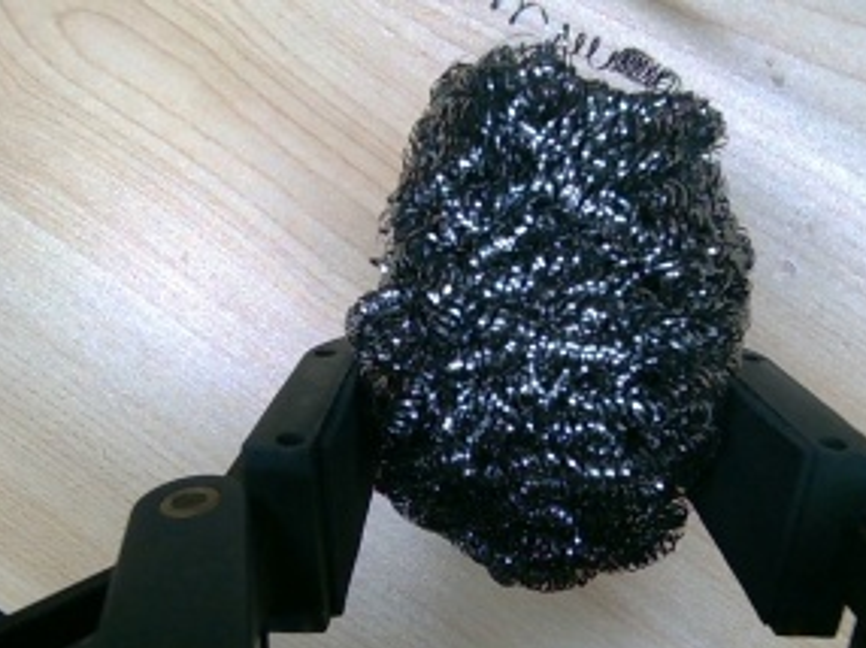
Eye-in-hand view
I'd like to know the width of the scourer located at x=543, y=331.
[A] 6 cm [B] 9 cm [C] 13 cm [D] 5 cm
D
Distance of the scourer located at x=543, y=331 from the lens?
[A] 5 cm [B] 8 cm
B
